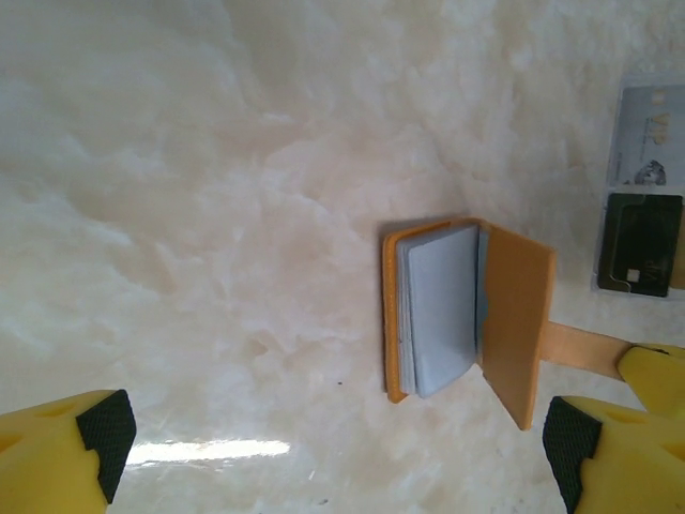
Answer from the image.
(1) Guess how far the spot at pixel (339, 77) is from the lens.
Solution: 20.7 centimeters
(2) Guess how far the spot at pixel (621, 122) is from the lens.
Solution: 38.0 centimeters
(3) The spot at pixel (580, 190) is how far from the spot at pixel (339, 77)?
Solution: 26.4 centimeters
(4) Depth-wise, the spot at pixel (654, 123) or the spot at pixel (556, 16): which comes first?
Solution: the spot at pixel (556, 16)
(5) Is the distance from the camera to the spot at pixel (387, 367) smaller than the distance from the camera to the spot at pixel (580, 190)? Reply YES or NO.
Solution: YES
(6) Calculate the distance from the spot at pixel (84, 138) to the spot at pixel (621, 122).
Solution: 42.8 centimeters
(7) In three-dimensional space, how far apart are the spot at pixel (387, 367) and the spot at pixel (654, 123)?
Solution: 33.3 centimeters
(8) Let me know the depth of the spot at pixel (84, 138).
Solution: 15.0 centimeters
